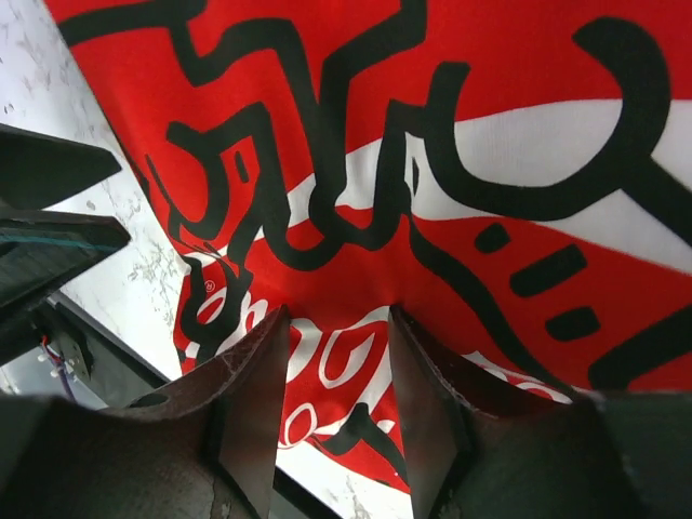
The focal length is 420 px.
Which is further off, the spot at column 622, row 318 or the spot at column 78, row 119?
the spot at column 78, row 119
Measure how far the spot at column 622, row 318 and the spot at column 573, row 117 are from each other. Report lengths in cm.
approximately 4.6 cm
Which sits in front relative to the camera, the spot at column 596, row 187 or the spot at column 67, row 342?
the spot at column 596, row 187
